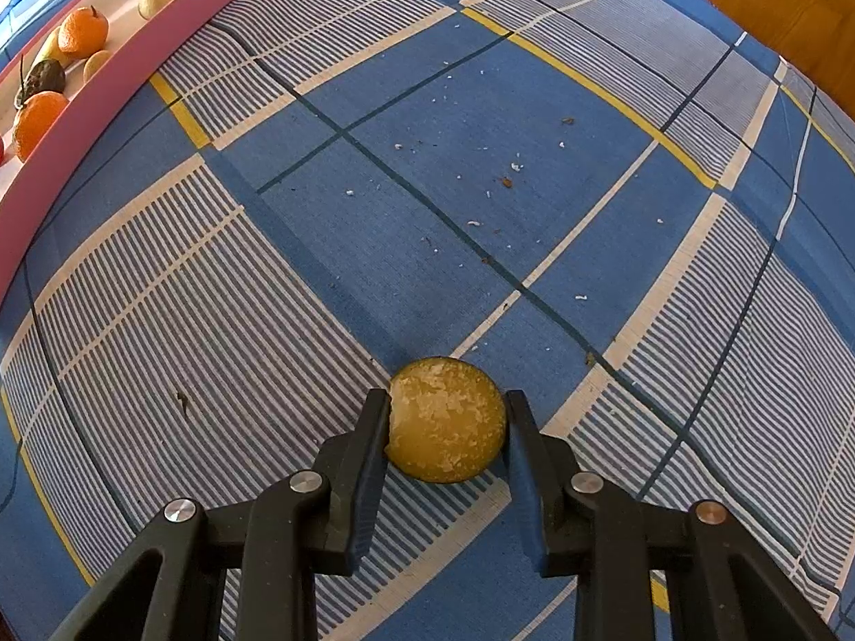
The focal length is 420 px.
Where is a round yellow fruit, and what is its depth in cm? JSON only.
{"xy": [448, 418], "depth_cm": 9.9}
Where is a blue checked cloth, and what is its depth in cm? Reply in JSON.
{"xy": [467, 133], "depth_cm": 16.7}
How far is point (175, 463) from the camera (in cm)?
10.8
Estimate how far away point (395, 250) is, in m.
0.144
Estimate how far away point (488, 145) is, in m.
0.165
